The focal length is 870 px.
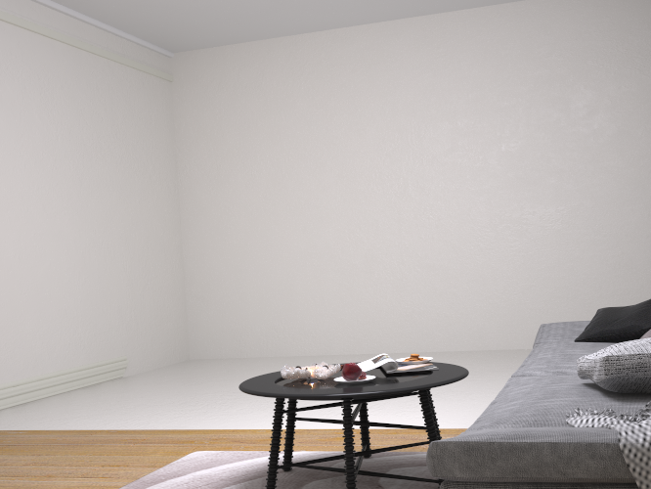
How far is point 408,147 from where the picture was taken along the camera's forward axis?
8.36 metres

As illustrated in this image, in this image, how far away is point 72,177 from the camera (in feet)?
24.3

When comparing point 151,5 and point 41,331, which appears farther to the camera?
point 151,5

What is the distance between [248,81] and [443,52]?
2.01 meters

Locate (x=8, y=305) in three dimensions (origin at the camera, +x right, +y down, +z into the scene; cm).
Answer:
(-236, 46, 650)

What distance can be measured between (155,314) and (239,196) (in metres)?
1.48

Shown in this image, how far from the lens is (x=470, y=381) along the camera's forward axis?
20.3 feet

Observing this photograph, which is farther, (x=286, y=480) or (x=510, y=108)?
(x=510, y=108)

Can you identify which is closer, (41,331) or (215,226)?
(41,331)

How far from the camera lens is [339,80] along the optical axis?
8583 mm

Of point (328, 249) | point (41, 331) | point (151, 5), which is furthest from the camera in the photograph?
point (328, 249)

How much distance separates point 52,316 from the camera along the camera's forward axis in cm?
699

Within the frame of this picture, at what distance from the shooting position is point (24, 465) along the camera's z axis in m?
4.35

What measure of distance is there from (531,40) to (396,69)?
129 cm

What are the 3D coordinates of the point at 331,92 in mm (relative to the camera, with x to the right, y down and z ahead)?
(63, -1501, 8612)

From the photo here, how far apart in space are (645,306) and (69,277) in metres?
4.86

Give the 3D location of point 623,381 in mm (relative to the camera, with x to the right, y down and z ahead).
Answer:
(890, 410, 2559)

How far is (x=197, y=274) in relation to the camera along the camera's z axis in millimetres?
9085

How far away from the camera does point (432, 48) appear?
8.29m

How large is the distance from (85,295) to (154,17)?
2559 mm

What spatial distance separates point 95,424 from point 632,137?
205 inches

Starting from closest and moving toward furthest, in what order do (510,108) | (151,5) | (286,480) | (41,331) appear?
(286,480)
(41,331)
(151,5)
(510,108)

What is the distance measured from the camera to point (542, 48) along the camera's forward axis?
7.96 metres
